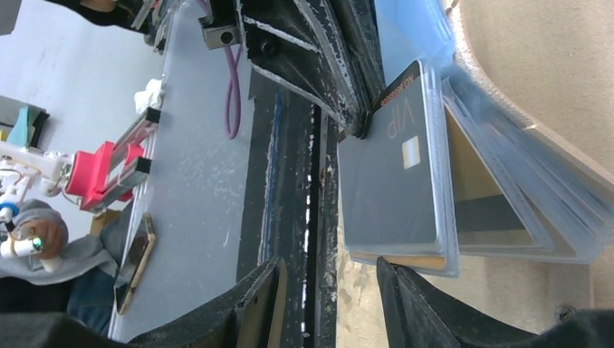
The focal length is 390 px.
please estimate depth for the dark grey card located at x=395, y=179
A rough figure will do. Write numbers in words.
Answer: thirteen centimetres
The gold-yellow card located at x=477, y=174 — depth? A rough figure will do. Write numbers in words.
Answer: twelve centimetres
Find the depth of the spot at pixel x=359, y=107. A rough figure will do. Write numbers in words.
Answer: fifteen centimetres
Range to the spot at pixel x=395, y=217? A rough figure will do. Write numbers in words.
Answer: thirteen centimetres
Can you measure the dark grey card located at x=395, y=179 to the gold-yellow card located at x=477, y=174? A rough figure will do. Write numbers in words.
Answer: three centimetres
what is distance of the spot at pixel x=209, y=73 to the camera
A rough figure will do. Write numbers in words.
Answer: sixty-five centimetres
